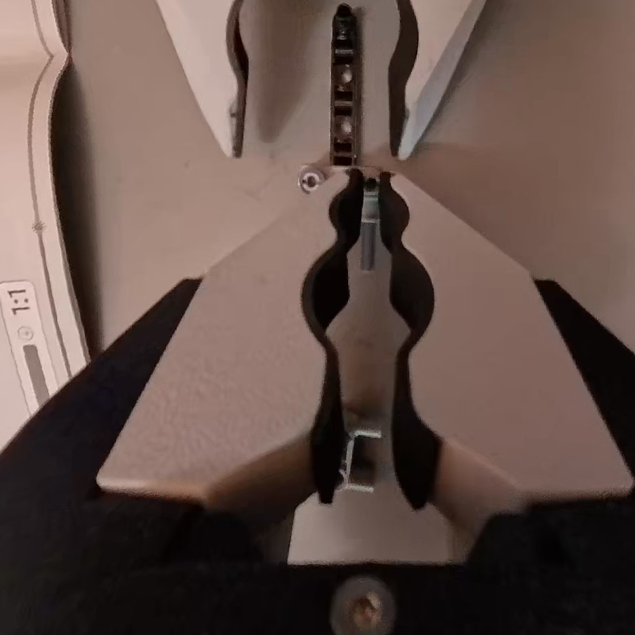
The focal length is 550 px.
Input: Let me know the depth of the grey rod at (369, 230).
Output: It's roughly 12.6 centimeters from the lens.
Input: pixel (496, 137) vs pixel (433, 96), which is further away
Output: Pixel (496, 137) is more distant.
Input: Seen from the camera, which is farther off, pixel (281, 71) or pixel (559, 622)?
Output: That's pixel (281, 71).
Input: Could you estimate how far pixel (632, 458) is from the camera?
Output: Around 6.8 centimeters.
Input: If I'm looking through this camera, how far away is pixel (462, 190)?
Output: I'd estimate 16.8 centimeters.
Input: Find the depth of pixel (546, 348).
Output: Its depth is about 8.2 centimeters.
